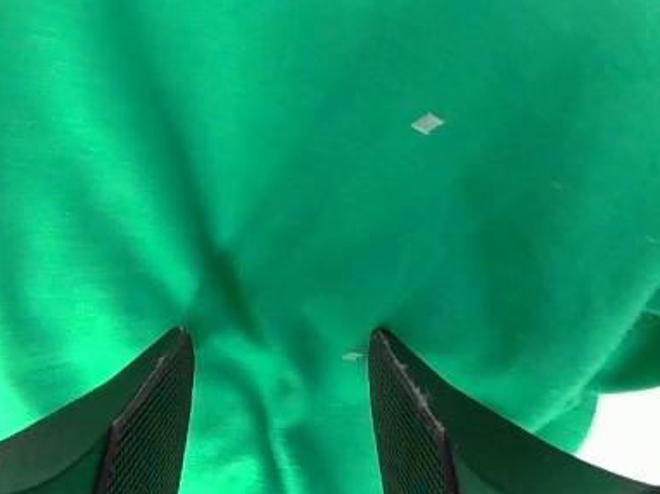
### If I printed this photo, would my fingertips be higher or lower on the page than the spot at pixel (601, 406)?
higher

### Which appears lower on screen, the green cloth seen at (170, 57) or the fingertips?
the fingertips

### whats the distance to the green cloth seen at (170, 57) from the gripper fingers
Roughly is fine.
~6 centimetres

